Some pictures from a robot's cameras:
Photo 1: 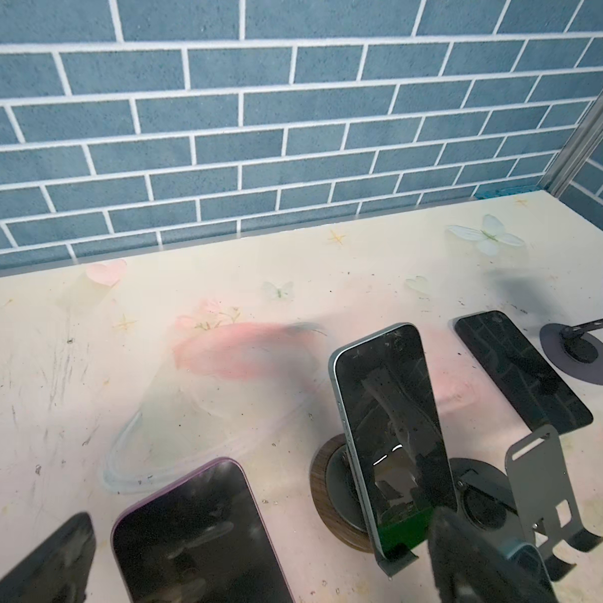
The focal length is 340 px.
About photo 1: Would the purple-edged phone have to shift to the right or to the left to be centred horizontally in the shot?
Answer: Right.
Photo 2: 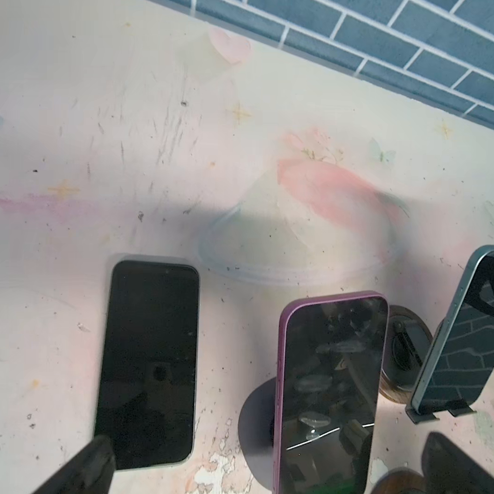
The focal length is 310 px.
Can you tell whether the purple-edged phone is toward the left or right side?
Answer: Right.
